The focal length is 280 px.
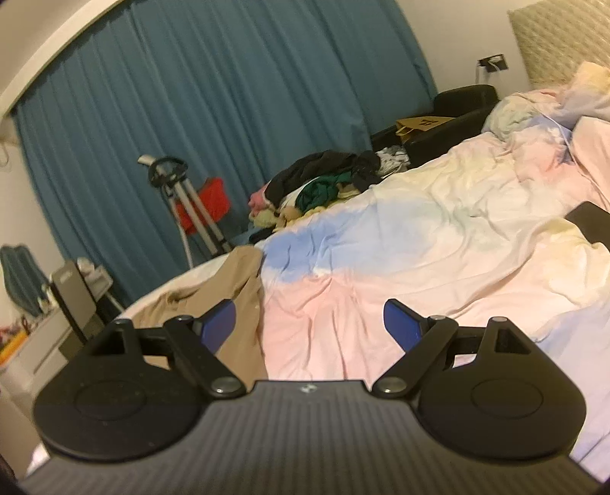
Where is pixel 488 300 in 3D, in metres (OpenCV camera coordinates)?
(0.220, 0.079, 0.296)

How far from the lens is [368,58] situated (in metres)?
1.667

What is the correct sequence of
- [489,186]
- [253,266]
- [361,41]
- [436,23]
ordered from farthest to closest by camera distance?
[361,41], [436,23], [253,266], [489,186]

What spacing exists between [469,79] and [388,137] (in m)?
0.710

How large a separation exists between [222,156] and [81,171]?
1.142 m

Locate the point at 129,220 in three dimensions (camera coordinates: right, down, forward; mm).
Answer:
(-1316, -122, 1727)

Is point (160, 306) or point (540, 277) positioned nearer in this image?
point (540, 277)

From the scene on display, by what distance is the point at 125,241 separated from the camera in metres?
1.757

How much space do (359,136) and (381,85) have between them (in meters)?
0.436

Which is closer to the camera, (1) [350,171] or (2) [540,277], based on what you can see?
(2) [540,277]

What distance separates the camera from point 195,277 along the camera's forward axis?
31.38 inches

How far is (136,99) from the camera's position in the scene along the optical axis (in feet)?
4.884

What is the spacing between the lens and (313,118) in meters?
1.747

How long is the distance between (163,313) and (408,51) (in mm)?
2202

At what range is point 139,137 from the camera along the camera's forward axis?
157.8cm

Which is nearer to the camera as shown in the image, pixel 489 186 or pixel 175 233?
pixel 489 186

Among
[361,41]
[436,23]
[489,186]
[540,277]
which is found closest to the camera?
[540,277]

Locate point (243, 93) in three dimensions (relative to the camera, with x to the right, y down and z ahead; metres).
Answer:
(-0.441, -0.931, 1.623)

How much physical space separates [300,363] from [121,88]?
209.0cm

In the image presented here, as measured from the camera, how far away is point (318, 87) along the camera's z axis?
166.2cm

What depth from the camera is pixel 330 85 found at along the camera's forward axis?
167.1 cm

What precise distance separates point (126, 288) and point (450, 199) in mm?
2222

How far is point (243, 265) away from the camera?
62.6 centimetres
